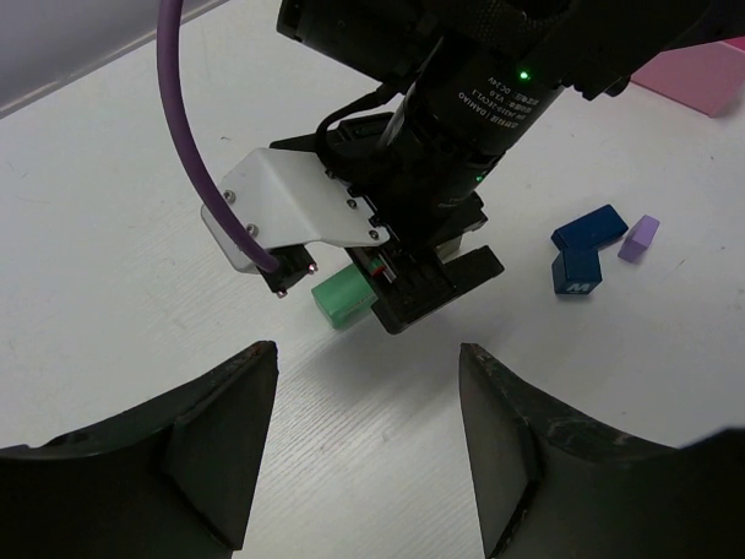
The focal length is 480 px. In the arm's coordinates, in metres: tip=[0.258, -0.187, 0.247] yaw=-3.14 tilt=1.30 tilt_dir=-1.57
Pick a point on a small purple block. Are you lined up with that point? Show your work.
Small purple block: at (639, 237)
Spot straight below the gripper: (372, 447)
Error right in the image: about 0.219 m
Error up in the image: about 0.165 m
Image right, in the arm's axes = (cos(yaw), sin(yaw)) = (cos(-3.14), sin(-3.14)) = (-1.000, -0.002)
Image up, in the arm's axes = (-sin(yaw), cos(yaw)) = (0.002, -1.000)
Move = error right * image right + error up * image up = 0.219 * (-1.000, -0.002) + 0.165 * (0.002, -1.000) = (-0.219, -0.165) m
New position = tip + move = (0.258, -0.187) + (-0.219, -0.165) = (0.039, -0.352) m
Length of the move = sqrt((-0.219)^2 + (-0.165)^2) = 0.274 m
Lined up (within 0.02 m)? 0.274 >= 0.02, so no
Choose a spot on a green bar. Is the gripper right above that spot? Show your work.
Green bar: at (343, 298)
Spot straight below the gripper: (372, 447)
Error right in the image: about -0.025 m
Error up in the image: about 0.110 m
Image right, in the arm's axes = (cos(yaw), sin(yaw)) = (cos(-3.14), sin(-3.14)) = (-1.000, -0.002)
Image up, in the arm's axes = (-sin(yaw), cos(yaw)) = (0.002, -1.000)
Move = error right * image right + error up * image up = -0.025 * (-1.000, -0.002) + 0.110 * (0.002, -1.000) = (0.025, -0.110) m
New position = tip + move = (0.258, -0.187) + (0.025, -0.110) = (0.283, -0.297) m
Length of the move = sqrt(0.025^2 + (-0.110)^2) = 0.113 m
Lined up (within 0.02 m)? 0.113 >= 0.02, so no
